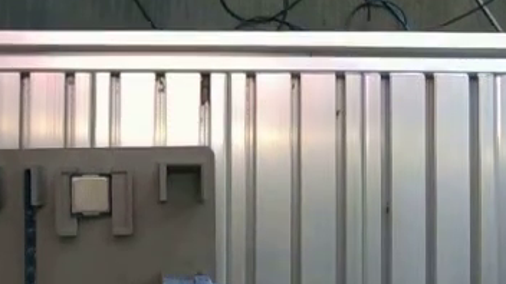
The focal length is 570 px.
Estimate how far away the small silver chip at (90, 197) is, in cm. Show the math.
Actual size: about 3.3 cm
Edge pixels: (90, 175), (90, 214)
Size in pixels = 214 - 175 = 39 px
Distance = focal length * actual size / size in pixels = 570 * 3.3 / 39 = 48.2 cm
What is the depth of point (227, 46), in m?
0.507
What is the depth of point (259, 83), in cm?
50.7
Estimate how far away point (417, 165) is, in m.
0.506
